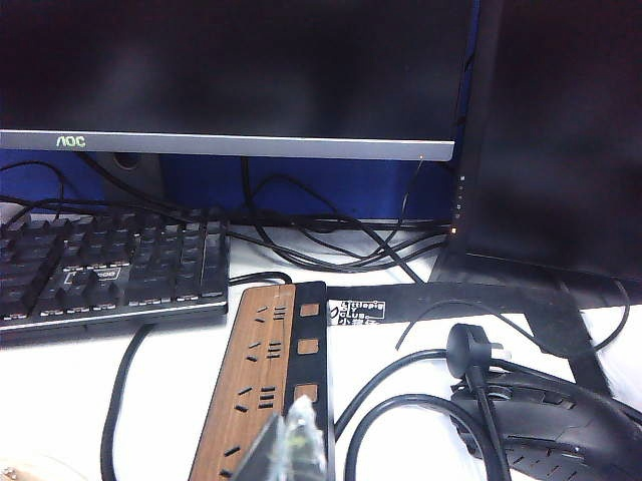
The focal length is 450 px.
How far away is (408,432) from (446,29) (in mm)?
285

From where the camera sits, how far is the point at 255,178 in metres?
0.539

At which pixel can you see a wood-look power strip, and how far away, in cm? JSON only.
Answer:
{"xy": [265, 382], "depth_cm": 27.9}

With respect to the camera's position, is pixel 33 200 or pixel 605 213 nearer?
pixel 605 213

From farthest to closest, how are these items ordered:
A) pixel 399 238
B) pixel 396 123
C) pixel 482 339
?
pixel 399 238 > pixel 396 123 > pixel 482 339

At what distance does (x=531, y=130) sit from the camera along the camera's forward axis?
360 millimetres

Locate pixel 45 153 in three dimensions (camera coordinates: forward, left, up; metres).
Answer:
(0.516, 0.317, 0.096)

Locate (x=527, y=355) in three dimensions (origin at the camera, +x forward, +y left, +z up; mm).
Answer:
(343, -150, -87)

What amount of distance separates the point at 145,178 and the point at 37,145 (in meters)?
0.120

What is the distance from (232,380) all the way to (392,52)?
262 millimetres

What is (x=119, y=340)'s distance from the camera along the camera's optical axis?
1.197 ft

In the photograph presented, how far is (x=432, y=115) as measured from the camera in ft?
1.203

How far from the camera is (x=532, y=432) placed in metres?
0.258

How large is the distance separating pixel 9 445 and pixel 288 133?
0.285 meters

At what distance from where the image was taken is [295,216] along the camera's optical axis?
0.542 metres

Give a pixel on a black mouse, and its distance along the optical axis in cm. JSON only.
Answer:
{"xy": [551, 426], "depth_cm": 25.8}

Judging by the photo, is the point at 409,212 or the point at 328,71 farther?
the point at 409,212

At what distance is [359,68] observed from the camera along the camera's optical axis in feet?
1.159

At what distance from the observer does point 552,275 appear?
0.422 metres
